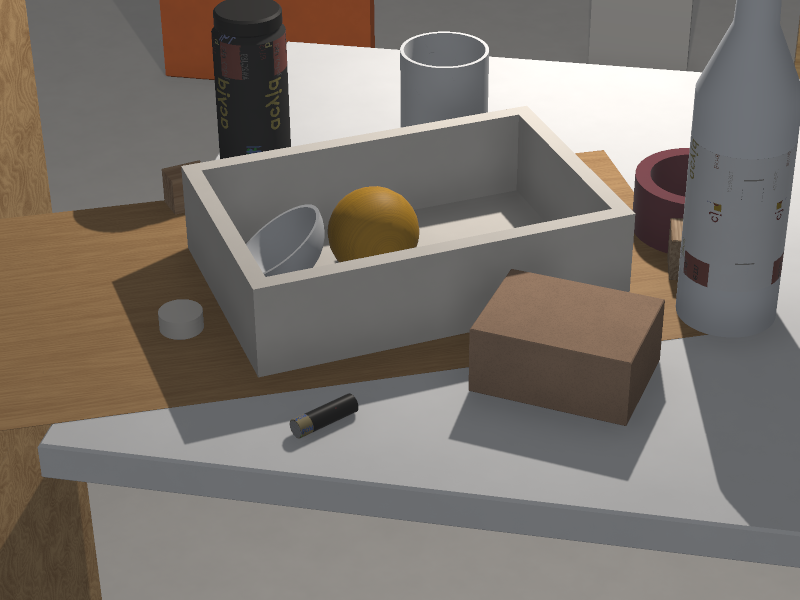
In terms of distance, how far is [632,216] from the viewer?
4.352 ft

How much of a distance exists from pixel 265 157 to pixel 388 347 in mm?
206

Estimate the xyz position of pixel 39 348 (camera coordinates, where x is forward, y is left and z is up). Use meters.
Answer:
(1.312, 0.269, -0.036)

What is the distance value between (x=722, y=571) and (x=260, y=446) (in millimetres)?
1280

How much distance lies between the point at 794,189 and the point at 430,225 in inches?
12.63

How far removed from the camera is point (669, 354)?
1.30m

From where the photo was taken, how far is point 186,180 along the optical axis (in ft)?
4.55

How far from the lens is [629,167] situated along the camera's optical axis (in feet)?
5.09

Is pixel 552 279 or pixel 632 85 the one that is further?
pixel 632 85

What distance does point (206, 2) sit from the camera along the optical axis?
3.57m

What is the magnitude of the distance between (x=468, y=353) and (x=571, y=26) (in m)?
2.68

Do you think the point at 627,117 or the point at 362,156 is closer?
the point at 362,156

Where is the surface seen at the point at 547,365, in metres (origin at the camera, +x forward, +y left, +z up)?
(1.222, -0.102, -0.046)

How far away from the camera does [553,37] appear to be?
12.587 feet

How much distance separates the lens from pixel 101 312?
4.441 feet

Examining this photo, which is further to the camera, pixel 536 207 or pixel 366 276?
pixel 536 207

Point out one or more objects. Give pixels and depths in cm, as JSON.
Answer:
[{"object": "bowl", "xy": [287, 239], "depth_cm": 140.2}, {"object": "jar", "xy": [250, 77], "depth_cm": 147.4}]

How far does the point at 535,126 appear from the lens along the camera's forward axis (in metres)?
1.45
